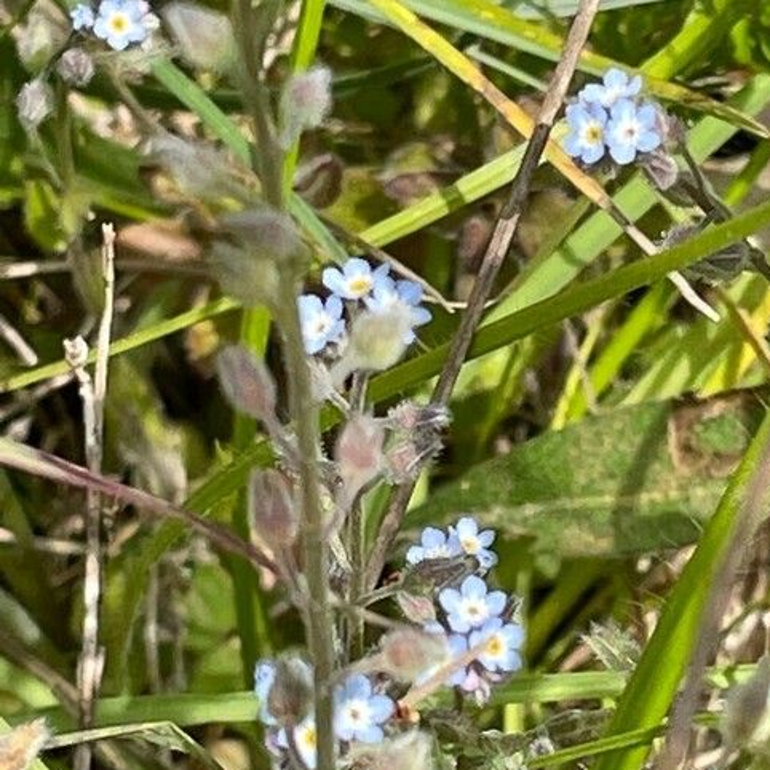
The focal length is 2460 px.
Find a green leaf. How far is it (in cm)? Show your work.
Location: (606, 483)
Opposite edges: (411, 521), (740, 454)
Size in pixels = sqrt((740 - 411)^2 + (521 - 454)^2) = 336 px
True size ≈ 2.7 cm
Distance = focal length * true size / size in pixels = 2460 * 2.7 / 336 = 19.8 cm
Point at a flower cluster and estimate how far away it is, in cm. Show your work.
Location: (472, 611)
Opposite edges: (449, 527), (486, 700)
Size in pixels = sqrt((486 - 449)^2 + (700 - 527)^2) = 177 px
True size ≈ 1.2 cm
Distance = focal length * true size / size in pixels = 2460 * 1.2 / 177 = 16.7 cm
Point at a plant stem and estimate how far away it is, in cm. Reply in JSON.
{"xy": [310, 542], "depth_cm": 12.9}
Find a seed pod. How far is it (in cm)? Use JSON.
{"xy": [758, 702], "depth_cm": 12.8}
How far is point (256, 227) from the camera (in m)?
0.121
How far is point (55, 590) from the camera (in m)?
0.220
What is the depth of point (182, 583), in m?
0.217
